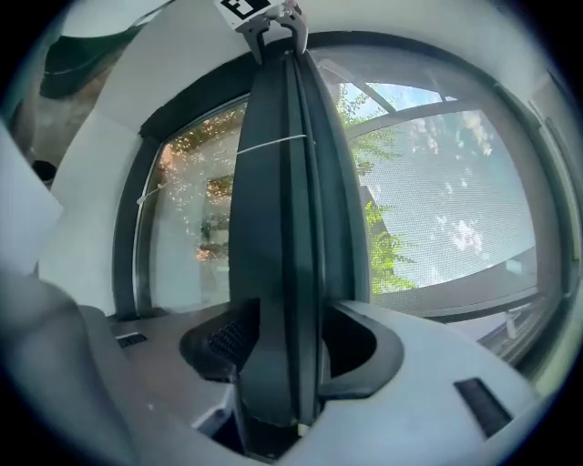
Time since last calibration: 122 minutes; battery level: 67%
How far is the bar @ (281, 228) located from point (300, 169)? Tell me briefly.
About 58 millimeters, straight-line.

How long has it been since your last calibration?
It has been 122 minutes since my last calibration.

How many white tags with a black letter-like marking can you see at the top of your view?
There is one such tag at the top of the view.

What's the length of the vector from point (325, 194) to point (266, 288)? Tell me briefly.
About 101 millimeters apart.

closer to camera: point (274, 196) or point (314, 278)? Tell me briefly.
Point (314, 278) is nearer the lens.

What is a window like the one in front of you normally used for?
A window is normally used to let in daylight and fresh air and to see outside.

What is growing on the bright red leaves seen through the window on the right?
The leaves seen through the window on the right are green, not bright red.

